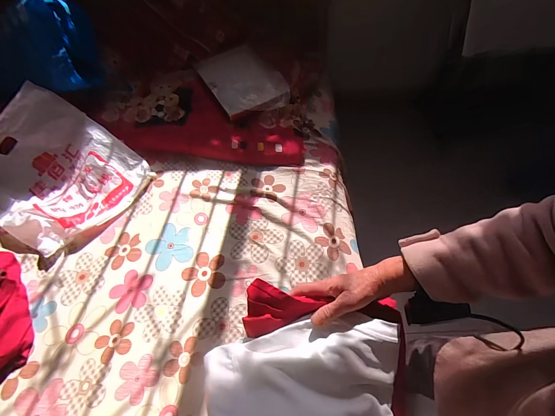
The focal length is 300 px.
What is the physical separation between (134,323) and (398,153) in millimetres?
1780

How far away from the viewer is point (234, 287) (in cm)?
75.7

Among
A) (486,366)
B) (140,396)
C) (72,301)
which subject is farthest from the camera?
(72,301)

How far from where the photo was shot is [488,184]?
6.204 feet

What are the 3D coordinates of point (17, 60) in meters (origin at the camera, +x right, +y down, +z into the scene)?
(-0.717, -0.407, 0.824)

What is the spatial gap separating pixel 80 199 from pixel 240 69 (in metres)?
0.69

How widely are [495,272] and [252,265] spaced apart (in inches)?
21.66

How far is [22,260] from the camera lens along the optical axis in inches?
32.35

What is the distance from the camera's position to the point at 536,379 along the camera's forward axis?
422 millimetres

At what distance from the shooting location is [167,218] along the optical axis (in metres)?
0.88

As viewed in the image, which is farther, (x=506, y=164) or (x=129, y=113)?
(x=506, y=164)

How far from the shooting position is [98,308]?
0.75 metres

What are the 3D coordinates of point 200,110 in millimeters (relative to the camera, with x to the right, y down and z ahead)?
(-260, -328, 1008)

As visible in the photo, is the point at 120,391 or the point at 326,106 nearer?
the point at 120,391

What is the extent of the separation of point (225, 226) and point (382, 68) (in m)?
1.20

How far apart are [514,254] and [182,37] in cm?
124.8

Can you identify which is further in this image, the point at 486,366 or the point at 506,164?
the point at 506,164

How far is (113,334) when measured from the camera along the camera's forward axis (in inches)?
27.95

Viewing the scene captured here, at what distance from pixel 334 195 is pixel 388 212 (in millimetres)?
1261

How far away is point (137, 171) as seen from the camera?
0.95 metres

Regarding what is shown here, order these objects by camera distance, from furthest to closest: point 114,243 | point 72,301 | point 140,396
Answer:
point 114,243, point 72,301, point 140,396

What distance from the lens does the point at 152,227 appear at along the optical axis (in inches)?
33.97

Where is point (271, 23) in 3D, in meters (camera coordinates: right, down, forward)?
(-0.025, -0.732, 1.188)
